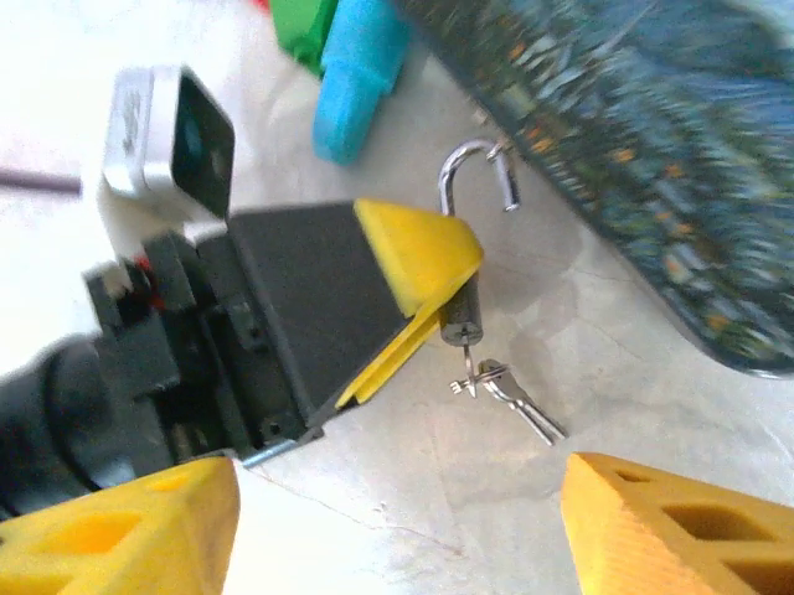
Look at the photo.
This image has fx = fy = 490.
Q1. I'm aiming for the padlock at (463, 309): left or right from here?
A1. right

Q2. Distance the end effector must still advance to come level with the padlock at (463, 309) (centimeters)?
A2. approximately 6.7 cm

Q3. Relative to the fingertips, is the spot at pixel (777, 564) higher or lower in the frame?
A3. lower

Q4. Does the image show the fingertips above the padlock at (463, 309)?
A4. no

